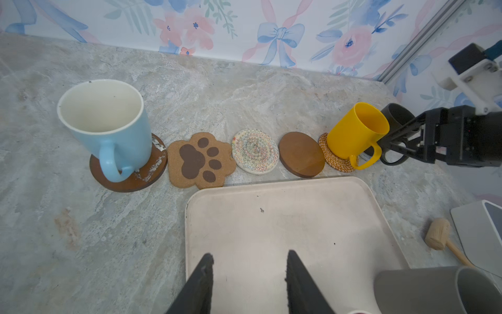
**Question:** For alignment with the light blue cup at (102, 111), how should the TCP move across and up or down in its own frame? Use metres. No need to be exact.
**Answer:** 0.19 metres left, then 0.04 metres up

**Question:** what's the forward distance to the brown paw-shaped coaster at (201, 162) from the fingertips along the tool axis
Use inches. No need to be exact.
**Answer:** 9 inches

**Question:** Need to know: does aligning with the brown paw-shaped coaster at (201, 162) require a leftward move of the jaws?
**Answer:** yes

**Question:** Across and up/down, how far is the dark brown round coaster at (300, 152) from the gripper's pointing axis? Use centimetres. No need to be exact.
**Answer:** 12 centimetres right, then 7 centimetres down

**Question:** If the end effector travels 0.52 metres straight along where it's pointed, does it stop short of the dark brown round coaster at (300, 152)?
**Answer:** no

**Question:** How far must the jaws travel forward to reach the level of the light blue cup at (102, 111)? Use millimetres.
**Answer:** 184 millimetres

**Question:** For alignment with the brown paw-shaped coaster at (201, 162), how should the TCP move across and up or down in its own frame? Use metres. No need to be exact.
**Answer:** 0.08 metres left, then 0.06 metres down

